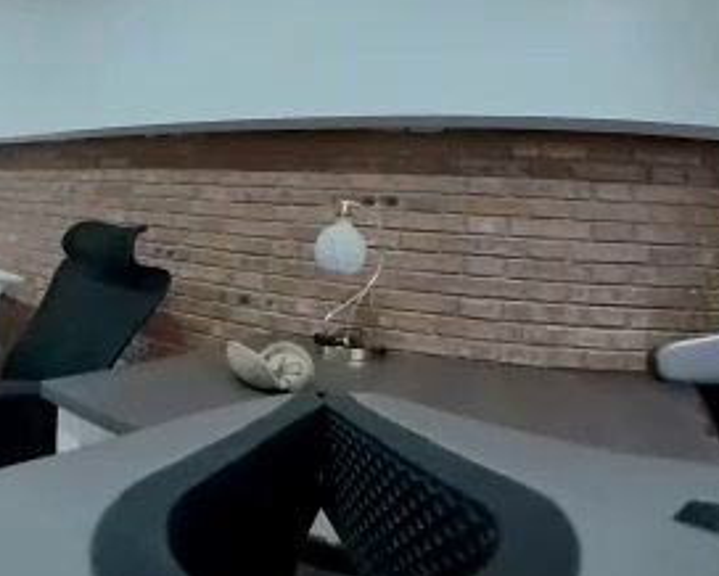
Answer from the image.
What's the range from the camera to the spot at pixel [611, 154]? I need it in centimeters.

Looks like 106.1 centimeters.

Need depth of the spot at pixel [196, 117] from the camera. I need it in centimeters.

It's 122.4 centimeters away.

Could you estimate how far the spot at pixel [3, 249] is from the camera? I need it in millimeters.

Roughly 1683 millimeters.

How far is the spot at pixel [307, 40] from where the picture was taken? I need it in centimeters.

About 112.8 centimeters.

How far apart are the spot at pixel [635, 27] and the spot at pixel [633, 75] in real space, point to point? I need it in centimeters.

Looks like 16.7 centimeters.

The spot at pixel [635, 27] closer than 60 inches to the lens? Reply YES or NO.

YES

